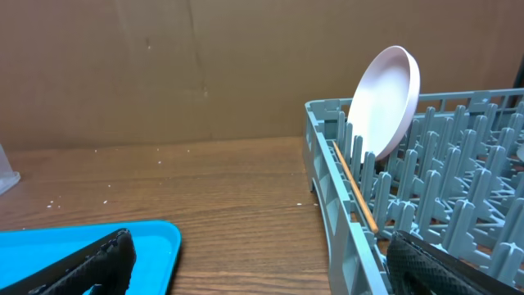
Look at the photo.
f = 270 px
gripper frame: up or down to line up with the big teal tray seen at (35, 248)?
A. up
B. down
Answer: B
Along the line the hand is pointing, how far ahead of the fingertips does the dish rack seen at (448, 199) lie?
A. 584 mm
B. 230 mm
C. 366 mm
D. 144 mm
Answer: B
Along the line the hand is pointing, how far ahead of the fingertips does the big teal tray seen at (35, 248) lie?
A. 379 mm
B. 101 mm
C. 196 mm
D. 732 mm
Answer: C
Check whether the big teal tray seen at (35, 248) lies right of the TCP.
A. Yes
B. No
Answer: B
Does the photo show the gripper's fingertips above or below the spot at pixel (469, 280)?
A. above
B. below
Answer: A
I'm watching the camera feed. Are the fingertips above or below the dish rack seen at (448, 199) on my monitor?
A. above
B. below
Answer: B
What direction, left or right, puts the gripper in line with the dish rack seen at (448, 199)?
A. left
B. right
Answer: B
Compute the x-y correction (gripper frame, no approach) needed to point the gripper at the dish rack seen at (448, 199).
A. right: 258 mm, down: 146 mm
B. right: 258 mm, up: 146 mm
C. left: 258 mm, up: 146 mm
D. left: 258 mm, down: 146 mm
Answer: A
